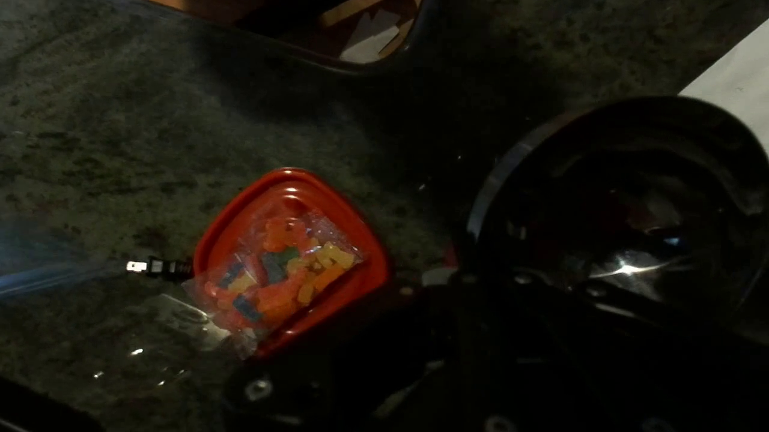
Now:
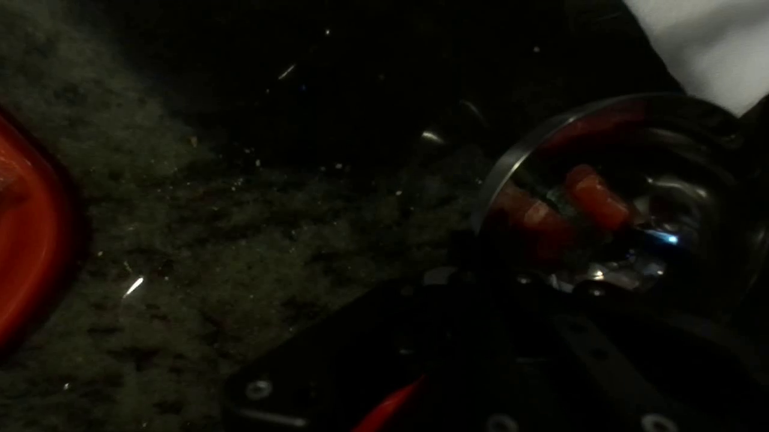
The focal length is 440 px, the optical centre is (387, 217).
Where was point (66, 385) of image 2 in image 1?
hidden
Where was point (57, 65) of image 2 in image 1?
[396, 196]
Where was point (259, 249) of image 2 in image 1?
hidden
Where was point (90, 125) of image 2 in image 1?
[406, 227]
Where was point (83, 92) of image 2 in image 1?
[406, 209]
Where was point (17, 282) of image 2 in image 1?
hidden
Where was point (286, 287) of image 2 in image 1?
hidden
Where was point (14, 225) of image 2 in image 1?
[362, 279]
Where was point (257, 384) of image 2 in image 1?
on the gripper
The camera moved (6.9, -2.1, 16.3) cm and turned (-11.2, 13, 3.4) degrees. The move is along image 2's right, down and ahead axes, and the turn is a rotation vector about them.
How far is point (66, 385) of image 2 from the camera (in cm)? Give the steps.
Same point in image 1: hidden, so can't triangulate
Estimated depth ≈ 24.6 cm
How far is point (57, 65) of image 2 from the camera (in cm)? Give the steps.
Same point in image 1: (396, 196)
Lens distortion: small
With the camera's turn undone = (396, 196) rotated by (11.2, -13, -3.4) degrees = (289, 109)
Disparity in x = 289 - 57 = 232 px
Pixels from centre = 289 - 387 = -98 px
Depth = (focal length * move right - pixels from centre * move ahead) / disparity = (440 * 6.9 - (-98) * 16.3) / 232 = (3036 - (-1597.4)) / 232 = 4633.4 / 232 = 20.0 cm
